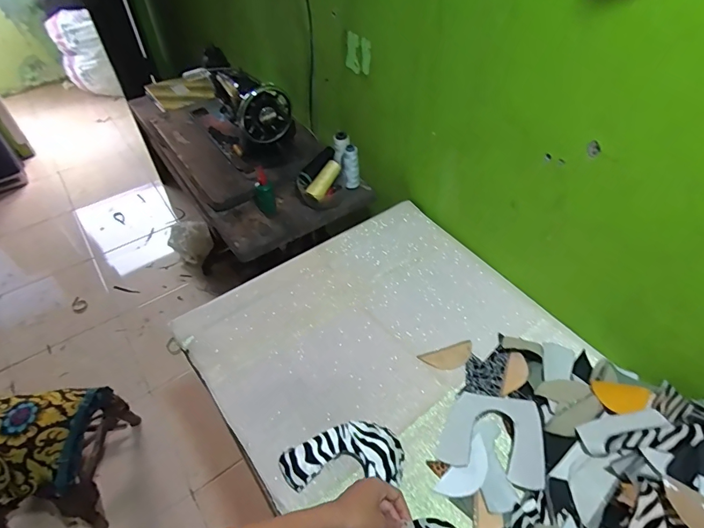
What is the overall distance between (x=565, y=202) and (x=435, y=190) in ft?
1.096

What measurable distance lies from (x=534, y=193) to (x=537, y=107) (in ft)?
0.494

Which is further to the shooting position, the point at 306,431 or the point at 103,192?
the point at 103,192

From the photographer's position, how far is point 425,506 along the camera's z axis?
24.35 inches

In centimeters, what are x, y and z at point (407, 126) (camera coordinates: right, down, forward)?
(12.3, -30.5, 94.0)

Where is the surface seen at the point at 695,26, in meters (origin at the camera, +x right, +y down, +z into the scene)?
(0.370, -0.257, 0.458)

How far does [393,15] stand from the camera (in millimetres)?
822

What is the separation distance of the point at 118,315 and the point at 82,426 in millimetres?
705

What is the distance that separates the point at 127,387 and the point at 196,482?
0.445 meters

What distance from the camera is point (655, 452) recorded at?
0.566 m

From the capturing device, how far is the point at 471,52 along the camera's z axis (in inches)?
27.90

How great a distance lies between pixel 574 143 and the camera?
2.061ft

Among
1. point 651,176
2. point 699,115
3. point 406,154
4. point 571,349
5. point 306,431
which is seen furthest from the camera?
point 406,154

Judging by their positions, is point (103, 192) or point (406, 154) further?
point (103, 192)

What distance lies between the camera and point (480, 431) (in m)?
0.673

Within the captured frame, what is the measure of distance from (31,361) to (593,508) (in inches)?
70.03

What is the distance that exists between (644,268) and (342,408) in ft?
1.697

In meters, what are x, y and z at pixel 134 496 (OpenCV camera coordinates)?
(-0.641, 0.686, 1.252)

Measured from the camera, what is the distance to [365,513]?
0.491 meters

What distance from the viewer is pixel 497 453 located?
658 millimetres

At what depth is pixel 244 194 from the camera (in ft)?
3.520

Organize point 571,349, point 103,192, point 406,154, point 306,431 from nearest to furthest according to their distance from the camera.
point 306,431, point 571,349, point 406,154, point 103,192

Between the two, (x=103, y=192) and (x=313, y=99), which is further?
(x=103, y=192)
